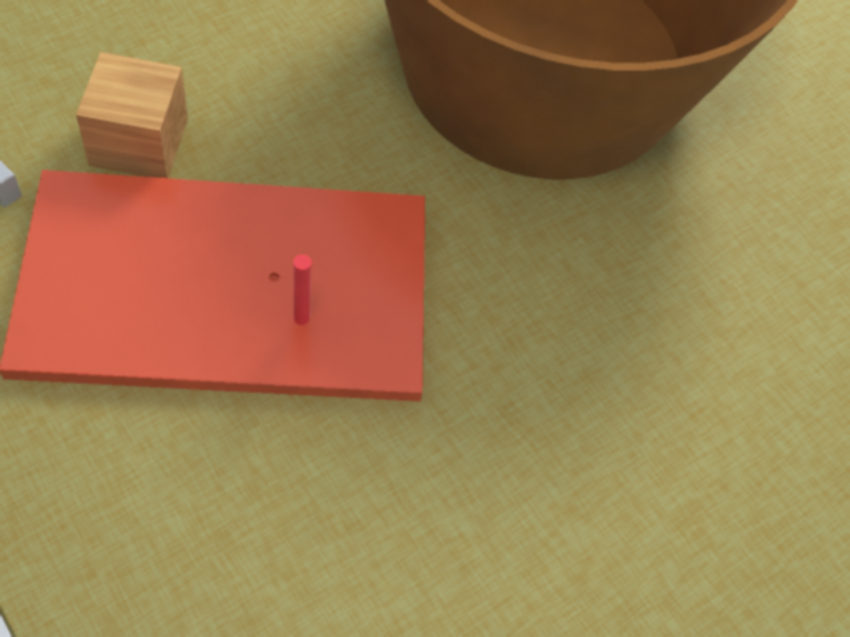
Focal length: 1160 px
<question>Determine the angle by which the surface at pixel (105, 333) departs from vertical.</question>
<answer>90°</answer>
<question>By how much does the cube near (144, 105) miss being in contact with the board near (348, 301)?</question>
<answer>0.006 metres</answer>
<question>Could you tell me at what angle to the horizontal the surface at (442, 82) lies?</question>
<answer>75°</answer>
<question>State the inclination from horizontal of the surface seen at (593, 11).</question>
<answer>0°</answer>
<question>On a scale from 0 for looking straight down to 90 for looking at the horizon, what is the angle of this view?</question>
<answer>30°</answer>
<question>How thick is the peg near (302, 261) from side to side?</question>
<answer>0.009 metres</answer>
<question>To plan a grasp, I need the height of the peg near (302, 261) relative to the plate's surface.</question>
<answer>0.057 metres</answer>
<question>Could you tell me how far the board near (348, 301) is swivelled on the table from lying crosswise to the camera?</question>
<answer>1°</answer>
